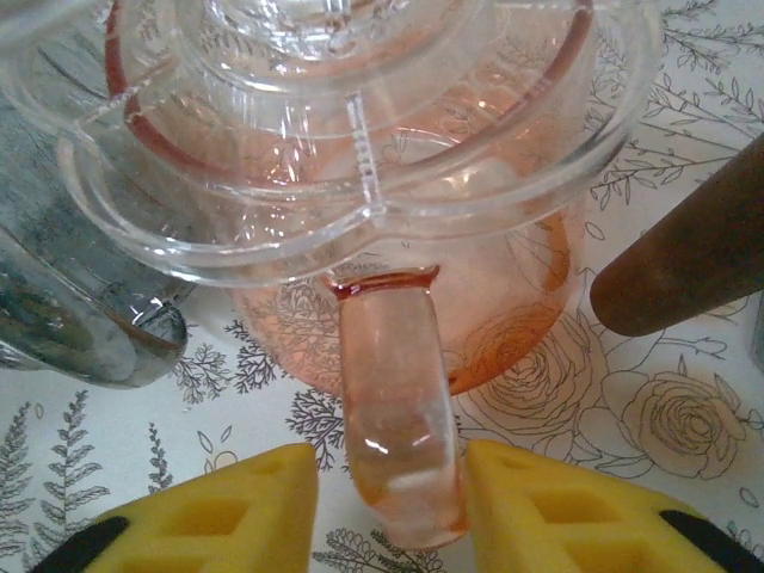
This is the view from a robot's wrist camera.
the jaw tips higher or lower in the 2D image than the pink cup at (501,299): lower
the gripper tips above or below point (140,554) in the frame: above
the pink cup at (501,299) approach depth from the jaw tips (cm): 5.2
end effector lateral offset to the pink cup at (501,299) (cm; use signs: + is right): 3.3
